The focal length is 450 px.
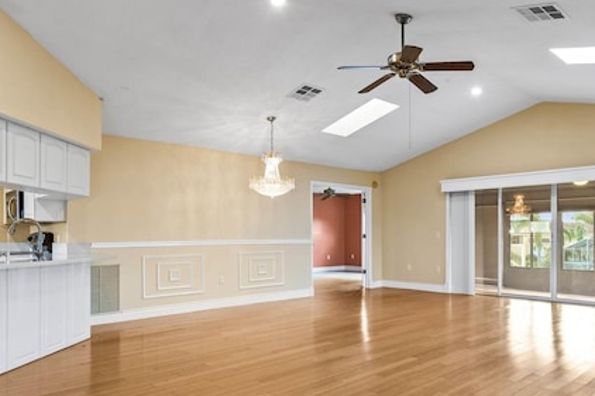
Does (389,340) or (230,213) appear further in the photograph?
(230,213)

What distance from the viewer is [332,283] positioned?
11.4 metres

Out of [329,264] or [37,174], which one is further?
[329,264]

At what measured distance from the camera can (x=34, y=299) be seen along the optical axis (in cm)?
451

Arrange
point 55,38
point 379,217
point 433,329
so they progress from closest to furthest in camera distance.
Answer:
point 55,38 → point 433,329 → point 379,217

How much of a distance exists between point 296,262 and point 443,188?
3.48m

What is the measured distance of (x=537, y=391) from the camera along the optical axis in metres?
3.24

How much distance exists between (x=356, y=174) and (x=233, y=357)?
6.44 meters

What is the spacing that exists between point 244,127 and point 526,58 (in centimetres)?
410

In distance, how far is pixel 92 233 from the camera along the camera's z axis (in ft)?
21.4

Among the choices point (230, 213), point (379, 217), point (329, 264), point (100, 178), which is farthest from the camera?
point (329, 264)

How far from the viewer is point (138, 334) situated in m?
5.68

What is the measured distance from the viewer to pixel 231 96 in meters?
6.24

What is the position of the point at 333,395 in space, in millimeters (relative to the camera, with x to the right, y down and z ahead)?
(277, 1515, 3311)

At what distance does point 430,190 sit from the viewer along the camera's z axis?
32.0 ft

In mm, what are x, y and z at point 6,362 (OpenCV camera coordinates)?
(-2567, 1477, 4115)

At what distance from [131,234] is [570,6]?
6.08m

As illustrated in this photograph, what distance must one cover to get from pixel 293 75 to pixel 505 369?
421 centimetres

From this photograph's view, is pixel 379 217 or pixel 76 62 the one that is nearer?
pixel 76 62

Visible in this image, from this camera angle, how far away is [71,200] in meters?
6.35

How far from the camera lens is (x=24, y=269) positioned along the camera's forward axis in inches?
172

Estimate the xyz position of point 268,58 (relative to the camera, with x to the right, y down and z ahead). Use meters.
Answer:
(-0.32, -1.61, 5.45)

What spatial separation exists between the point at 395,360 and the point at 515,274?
5.34m
